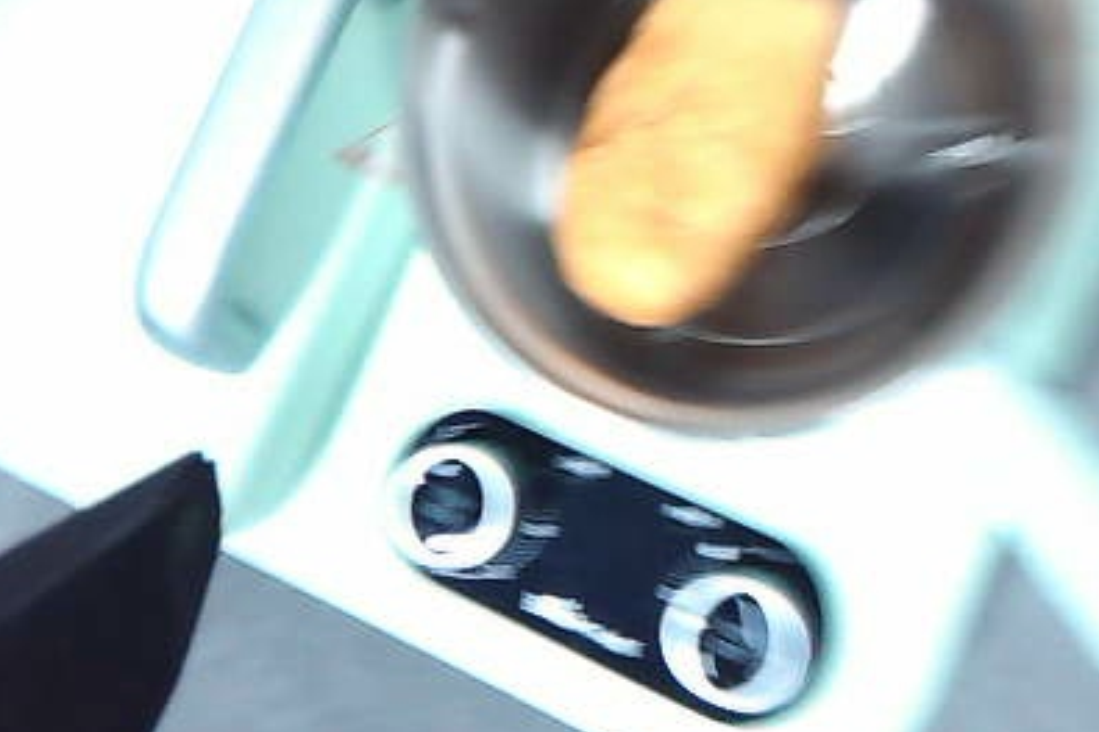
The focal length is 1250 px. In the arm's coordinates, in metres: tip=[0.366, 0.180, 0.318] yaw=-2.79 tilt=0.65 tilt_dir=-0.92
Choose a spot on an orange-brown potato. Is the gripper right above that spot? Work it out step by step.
Orange-brown potato: at (694, 126)
Spot straight below the gripper: (856, 499)
Offset right in the image ≈ -0.026 m
Offset up in the image ≈ 0.079 m
Image right, in the arm's axes = (cos(yaw), sin(yaw)) = (cos(-2.79), sin(-2.79)) = (-0.939, -0.344)
Image up, in the arm's axes = (-sin(yaw), cos(yaw)) = (0.344, -0.939)
Move = offset right * image right + offset up * image up = -0.026 * (-0.939, -0.344) + 0.079 * (0.344, -0.939) = (0.052, -0.065) m
Goal = tip + move = (0.366, 0.180) + (0.052, -0.065) = (0.418, 0.115) m
Length of the move = sqrt(0.052^2 + (-0.065)^2) = 0.083 m
Lined up (within 0.02 m)? 0.083 >= 0.02, so no
